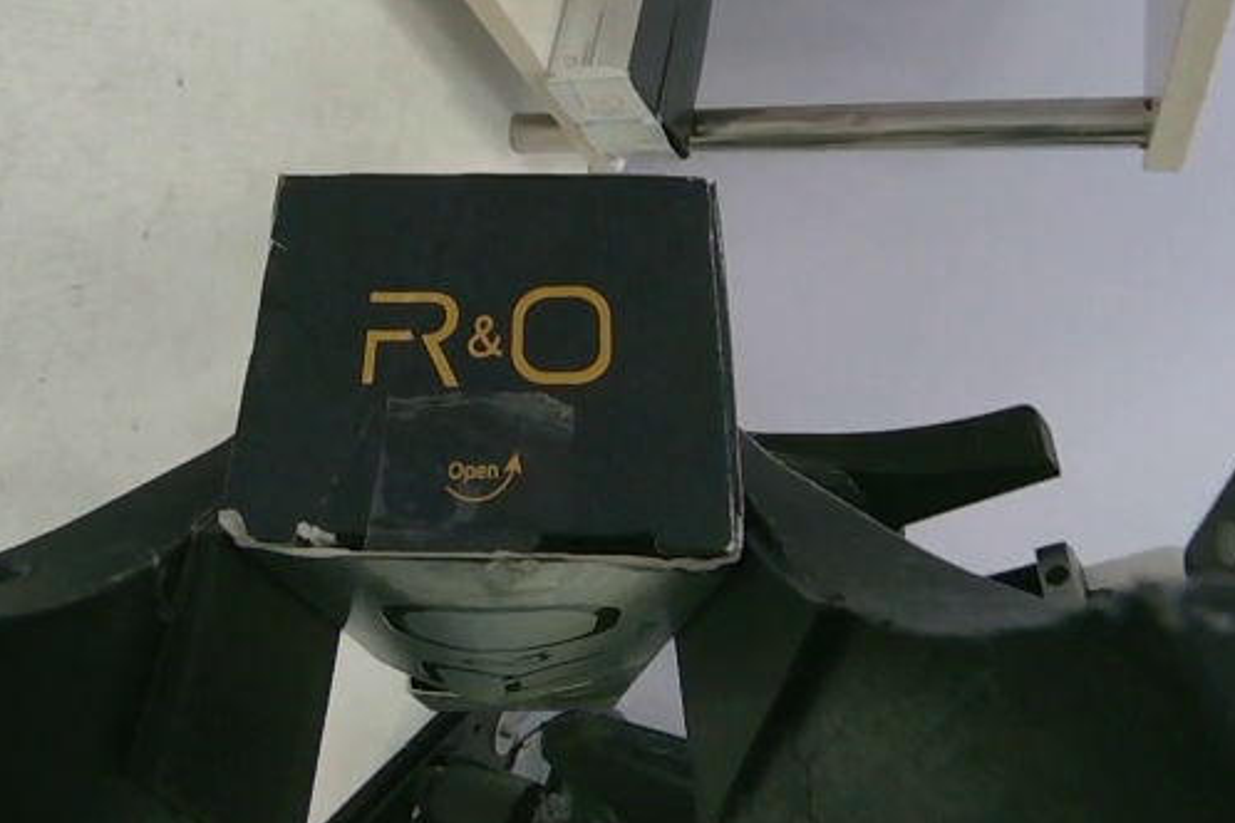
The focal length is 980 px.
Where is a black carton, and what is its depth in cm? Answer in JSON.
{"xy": [484, 447], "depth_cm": 9.0}
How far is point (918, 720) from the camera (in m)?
0.050
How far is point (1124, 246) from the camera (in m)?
0.600
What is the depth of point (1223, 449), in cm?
59.4
